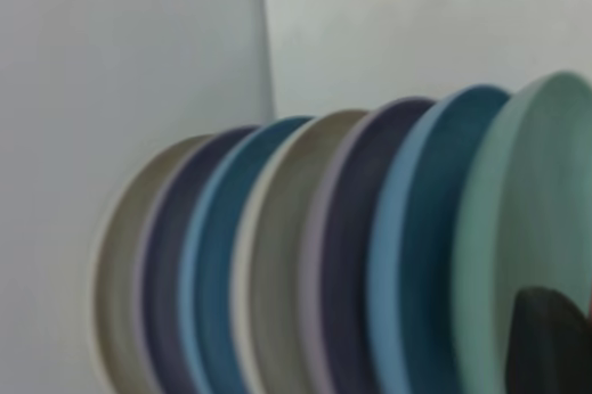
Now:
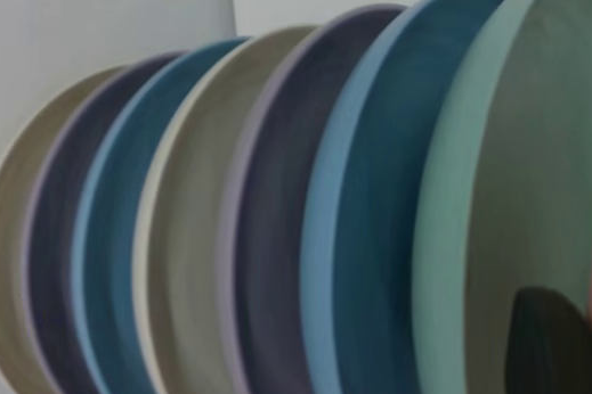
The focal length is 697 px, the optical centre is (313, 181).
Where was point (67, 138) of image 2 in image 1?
[169, 193]
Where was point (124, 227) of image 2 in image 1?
[219, 262]
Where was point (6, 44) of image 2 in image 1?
[106, 118]
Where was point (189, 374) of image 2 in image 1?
[274, 375]
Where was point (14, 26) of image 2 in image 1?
[112, 103]
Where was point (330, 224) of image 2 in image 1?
[393, 256]
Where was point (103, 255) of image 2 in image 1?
[204, 284]
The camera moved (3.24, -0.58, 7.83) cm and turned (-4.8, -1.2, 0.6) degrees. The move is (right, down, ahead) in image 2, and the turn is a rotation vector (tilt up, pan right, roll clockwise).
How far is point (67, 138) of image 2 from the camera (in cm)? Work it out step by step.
Match in image 1: (169, 193)
Lens distortion: small
Without the rotation = (169, 193) rotated by (4.8, 1.2, -0.6) degrees = (184, 136)
Shift in x = 184 - 67 = 117 px
Pixels from centre = 184 - 313 = -129 px
Depth = (focal length * move right - pixels from centre * move ahead) / shift = (697 * 3.24 - (-129) * 7.83) / 117 = (2258.28 - (-1010.07)) / 117 = 3268.35 / 117 = 27.9 cm
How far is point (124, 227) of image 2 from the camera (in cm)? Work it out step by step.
Match in image 1: (219, 262)
Lens distortion: small
Without the rotation = (219, 262) rotated by (4.8, 1.2, -0.6) degrees = (235, 204)
Shift in x = 235 - 124 = 111 px
Pixels from centre = 235 - 313 = -78 px
Depth = (focal length * move right - pixels from centre * move ahead) / shift = (697 * 3.24 - (-78) * 7.83) / 111 = (2258.28 - (-610.74)) / 111 = 2869.02 / 111 = 25.8 cm
